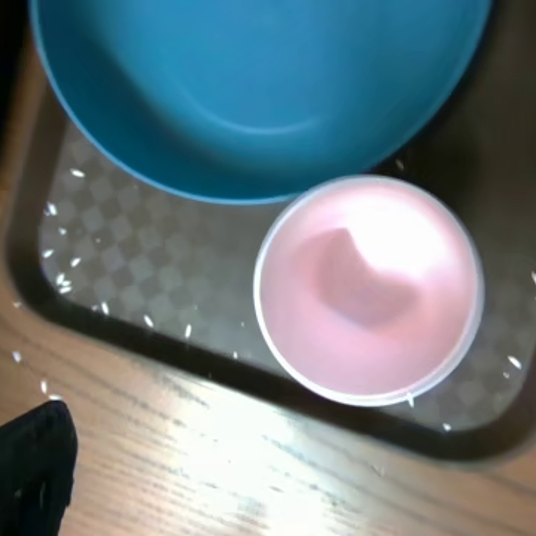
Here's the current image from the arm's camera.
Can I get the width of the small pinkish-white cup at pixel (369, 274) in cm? 7.8
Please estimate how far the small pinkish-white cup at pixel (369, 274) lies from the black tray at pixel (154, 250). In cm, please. 11.8
